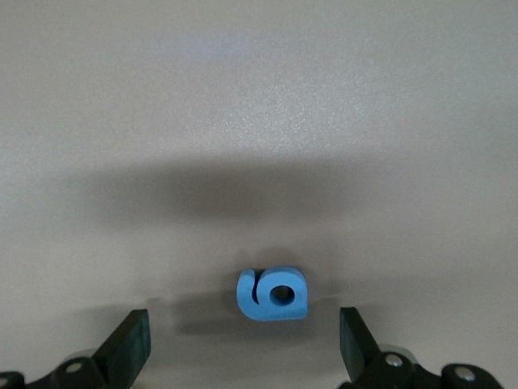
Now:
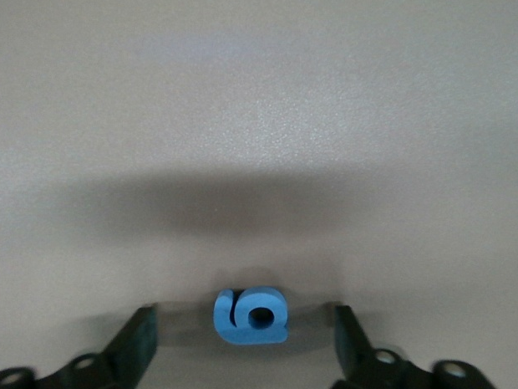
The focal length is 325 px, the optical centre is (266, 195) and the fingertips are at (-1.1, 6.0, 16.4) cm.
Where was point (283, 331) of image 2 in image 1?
[304, 308]
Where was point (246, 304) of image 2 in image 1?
[268, 282]
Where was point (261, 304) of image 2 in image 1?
[282, 283]
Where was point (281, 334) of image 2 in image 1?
[301, 310]
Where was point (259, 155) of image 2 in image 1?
[278, 139]
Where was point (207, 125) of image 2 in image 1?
[228, 110]
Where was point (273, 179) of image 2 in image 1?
[292, 162]
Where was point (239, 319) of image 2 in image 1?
[261, 296]
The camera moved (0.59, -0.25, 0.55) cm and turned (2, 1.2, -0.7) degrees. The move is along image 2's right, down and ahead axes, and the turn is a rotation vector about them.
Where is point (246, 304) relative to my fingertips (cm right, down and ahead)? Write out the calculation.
Match in image 1: (268, 282)
Lens distortion: small
With the camera's turn undone = (268, 282) rotated by (-2, -1.2, 0.7) degrees = (260, 294)
Parallax in x = 260 - 246 = 14 px
Pixels from centre = 260 - 266 = -6 px
Depth = (focal length × move right - pixels from centre × move ahead) / parallax = (325 × 0.59 - (-6) × 0.55) / 14 = (191.75 - (-3.3)) / 14 = 195.05 / 14 = 13.9 cm
Right of the camera = (x - centre x) × depth / focal length = (246 - 266) × 13.9 / 325 = -0.9 cm
Down from the camera = (y - centre y) × depth / focal length = (304 - 195) × 13.9 / 325 = 4.7 cm
Offset = (right, down, depth) - fingertips = (-0.9, 4.7, 13.9) - (-1.1, 6.0, 16.4) = (0.2, -1.3, -2.5) cm
If I closed now, would that point be between the fingertips? maybe
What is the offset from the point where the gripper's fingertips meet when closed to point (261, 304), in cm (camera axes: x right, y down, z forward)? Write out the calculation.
Match in image 1: (282, 283)
Lens distortion: small
With the camera's turn undone = (282, 283) rotated by (-2, -1.2, 0.7) degrees = (274, 295)
Parallax in x = 274 - 261 = 13 px
Pixels from centre = 274 - 266 = 8 px
Depth = (focal length × move right - pixels from centre × move ahead) / parallax = (325 × 0.59 - 8 × 0.55) / 13 = (191.75 - 4.4) / 13 = 187.35 / 13 = 14.4 cm
Right of the camera = (x - centre x) × depth / focal length = (261 - 266) × 14.4 / 325 = -0.2 cm
Down from the camera = (y - centre y) × depth / focal length = (304 - 195) × 14.4 / 325 = 4.8 cm
Offset = (right, down, depth) - fingertips = (-0.2, 4.8, 14.4) - (-1.1, 6.0, 16.4) = (0.9, -1.2, -2.0) cm
If I closed now, would that point be between the fingertips? maybe
